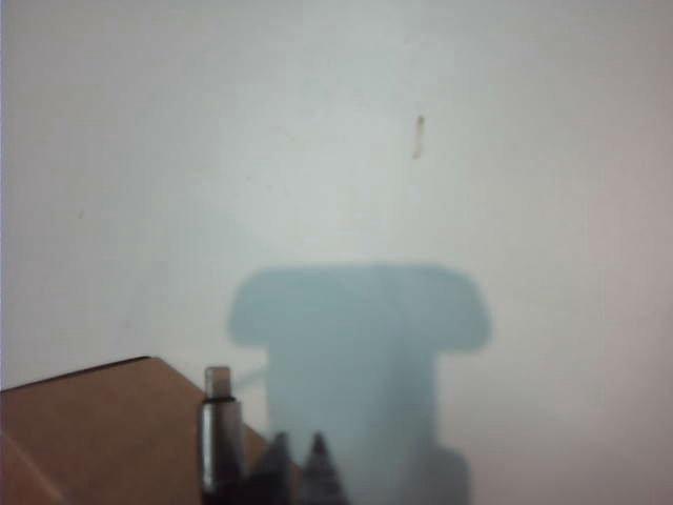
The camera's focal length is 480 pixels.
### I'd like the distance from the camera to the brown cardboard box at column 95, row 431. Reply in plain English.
In camera coordinates, the brown cardboard box at column 95, row 431 has a depth of 129 millimetres.

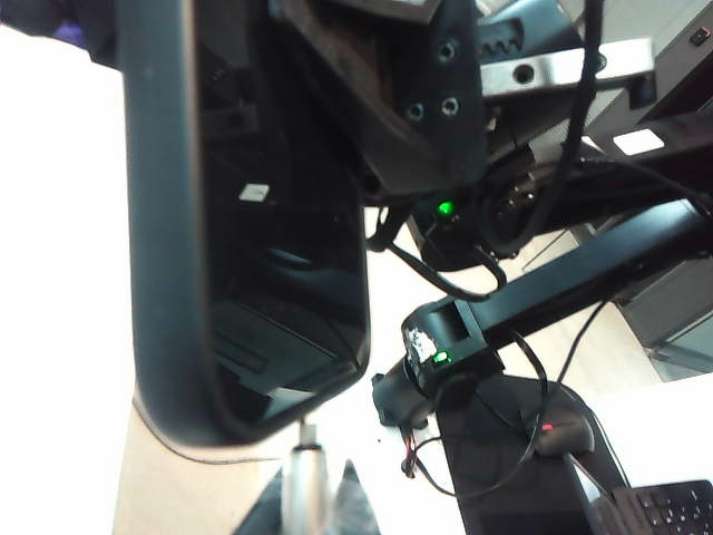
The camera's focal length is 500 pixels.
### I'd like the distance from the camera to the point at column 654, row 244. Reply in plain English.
In camera coordinates, the point at column 654, row 244 has a depth of 398 millimetres.

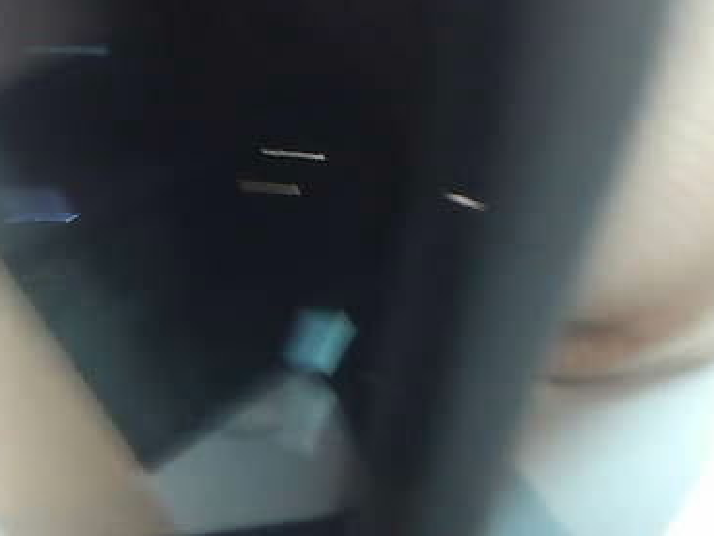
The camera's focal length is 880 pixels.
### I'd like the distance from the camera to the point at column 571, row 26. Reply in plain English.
In camera coordinates, the point at column 571, row 26 has a depth of 101 millimetres.

